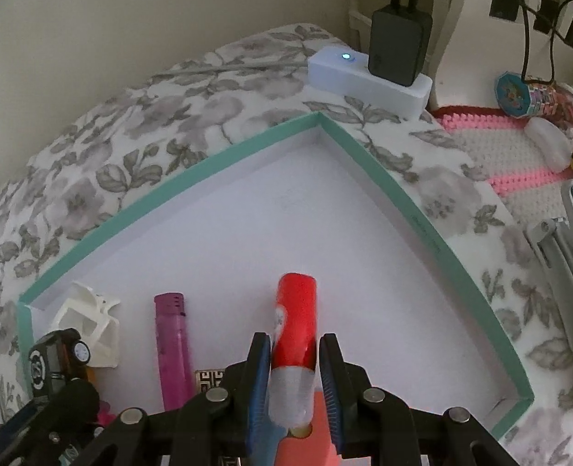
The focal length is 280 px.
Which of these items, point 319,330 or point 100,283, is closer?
point 319,330

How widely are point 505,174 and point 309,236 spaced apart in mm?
198

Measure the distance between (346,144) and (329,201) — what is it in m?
0.04

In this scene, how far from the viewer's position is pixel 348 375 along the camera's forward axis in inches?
3.32

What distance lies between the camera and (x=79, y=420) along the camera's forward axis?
78 mm

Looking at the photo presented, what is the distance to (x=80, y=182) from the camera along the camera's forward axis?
9.22 inches

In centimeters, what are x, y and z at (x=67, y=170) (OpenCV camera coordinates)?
(-26.0, -8.3, 26.1)

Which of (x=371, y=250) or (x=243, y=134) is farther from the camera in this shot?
(x=243, y=134)

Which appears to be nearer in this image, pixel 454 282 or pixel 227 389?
pixel 227 389

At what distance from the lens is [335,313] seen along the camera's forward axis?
152 millimetres

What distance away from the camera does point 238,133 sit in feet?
0.76

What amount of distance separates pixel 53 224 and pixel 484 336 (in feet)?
1.23

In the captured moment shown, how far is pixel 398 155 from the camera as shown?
205 millimetres

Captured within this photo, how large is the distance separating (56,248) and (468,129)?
0.42 metres

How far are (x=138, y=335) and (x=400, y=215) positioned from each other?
18.4 centimetres

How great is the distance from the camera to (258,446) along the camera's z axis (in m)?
0.11

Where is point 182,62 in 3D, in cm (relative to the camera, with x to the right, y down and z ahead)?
(-14.5, -24.5, 33.1)

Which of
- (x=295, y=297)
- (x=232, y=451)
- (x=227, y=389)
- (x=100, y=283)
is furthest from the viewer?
(x=100, y=283)

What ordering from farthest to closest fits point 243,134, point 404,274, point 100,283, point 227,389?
point 243,134
point 100,283
point 404,274
point 227,389

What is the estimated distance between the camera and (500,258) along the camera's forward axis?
0.510ft

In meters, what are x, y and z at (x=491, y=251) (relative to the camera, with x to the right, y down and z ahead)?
(0.141, 0.008, 0.159)

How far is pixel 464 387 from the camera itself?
120 millimetres

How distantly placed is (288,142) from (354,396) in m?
0.17
